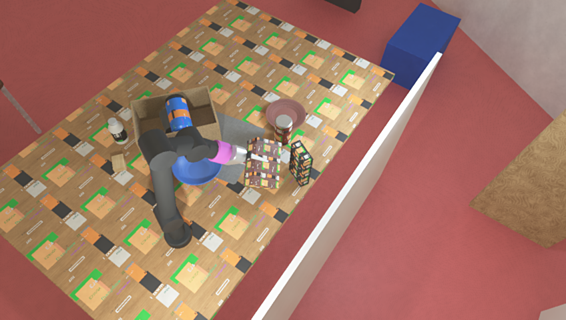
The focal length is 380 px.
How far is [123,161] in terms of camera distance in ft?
4.595

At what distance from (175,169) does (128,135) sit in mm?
279

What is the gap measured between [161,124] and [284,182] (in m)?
0.558

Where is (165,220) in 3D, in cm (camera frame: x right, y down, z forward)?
(-34.3, 17.6, 109.5)

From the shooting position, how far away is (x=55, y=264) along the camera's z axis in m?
1.212

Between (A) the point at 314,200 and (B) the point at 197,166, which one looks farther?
(A) the point at 314,200

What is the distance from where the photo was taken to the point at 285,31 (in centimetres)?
186.5

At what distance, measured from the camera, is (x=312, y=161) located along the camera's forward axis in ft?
4.150

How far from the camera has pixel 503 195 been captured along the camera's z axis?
6.806ft

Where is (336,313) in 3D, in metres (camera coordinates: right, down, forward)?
(0.274, 0.792, 1.944)

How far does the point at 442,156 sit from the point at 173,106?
1.841m

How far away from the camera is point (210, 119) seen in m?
1.547

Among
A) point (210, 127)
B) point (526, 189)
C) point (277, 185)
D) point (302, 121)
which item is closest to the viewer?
point (277, 185)

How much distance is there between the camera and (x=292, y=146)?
1.293 meters

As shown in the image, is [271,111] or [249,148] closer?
[249,148]

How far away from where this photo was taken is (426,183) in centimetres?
238.1

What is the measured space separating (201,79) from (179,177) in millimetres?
521
